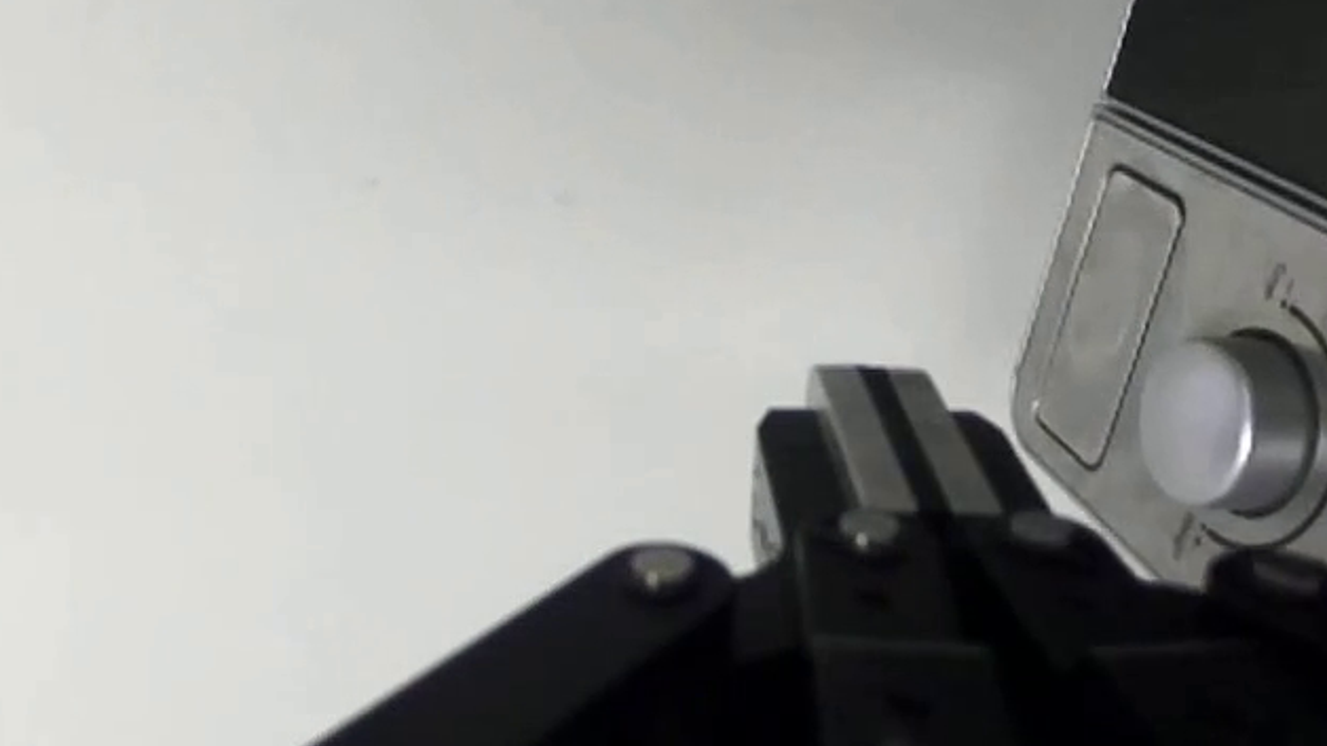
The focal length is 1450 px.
The width of the pale round knob is 33 mm.
